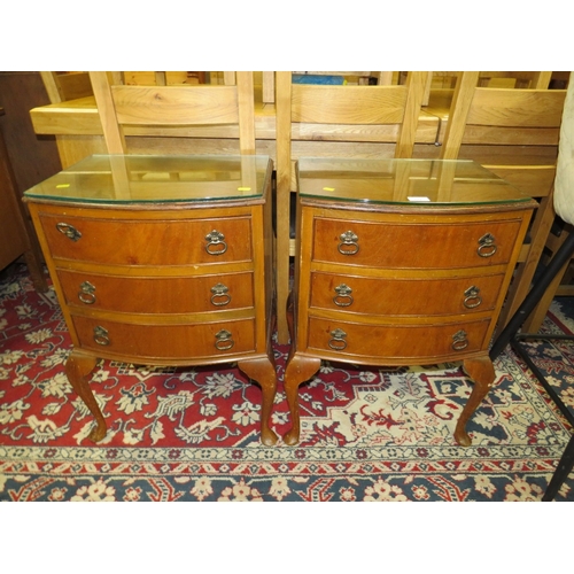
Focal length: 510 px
[request] narrower than 50 cm, the wooden chair at x=331, y=128? (yes/no)
[reply] Yes
[request] For this image, determine the depth of the wooden chair at x=331, y=128. Give it in centimeters. Digits only.
[reply] 132.9
[request] Quick one: depth of the glass top at x=157, y=178? Give it in centimeters. Digits only.
[reply] 113.2
[request] How long is the glass top at x=157, y=178? Give it in centimeters. Digits only.
[reply] 53.3
[request] What would a ruler say the wooden drawer at x=148, y=241 is, lengthwise? Give it in centimeters. Digits only.
[reply] 41.1
